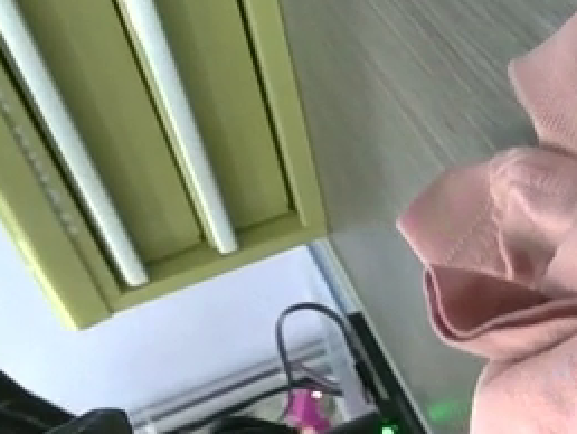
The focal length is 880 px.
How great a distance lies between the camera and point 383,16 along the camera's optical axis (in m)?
0.301

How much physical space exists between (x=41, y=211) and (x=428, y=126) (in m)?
0.293

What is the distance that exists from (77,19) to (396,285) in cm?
20.6

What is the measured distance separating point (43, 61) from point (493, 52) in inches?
11.89

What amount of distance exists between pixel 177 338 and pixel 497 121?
68.6cm

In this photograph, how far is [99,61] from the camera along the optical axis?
481mm

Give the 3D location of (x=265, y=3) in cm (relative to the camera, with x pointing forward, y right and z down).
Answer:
(47.8, -1.1, -11.1)

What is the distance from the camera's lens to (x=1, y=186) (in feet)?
1.634

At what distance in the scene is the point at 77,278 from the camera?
0.559m

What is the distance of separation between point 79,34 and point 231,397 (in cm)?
52.4

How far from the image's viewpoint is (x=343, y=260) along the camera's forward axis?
1.924 ft

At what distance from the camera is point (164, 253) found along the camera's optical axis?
585 mm

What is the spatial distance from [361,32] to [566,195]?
19.7cm

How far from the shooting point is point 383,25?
0.304 metres

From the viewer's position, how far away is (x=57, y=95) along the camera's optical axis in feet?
1.560

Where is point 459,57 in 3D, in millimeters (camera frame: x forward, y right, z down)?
(242, 47, -43)

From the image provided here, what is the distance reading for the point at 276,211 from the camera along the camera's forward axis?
59.5cm

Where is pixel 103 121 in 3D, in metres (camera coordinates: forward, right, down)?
(0.504, -0.099, -0.051)
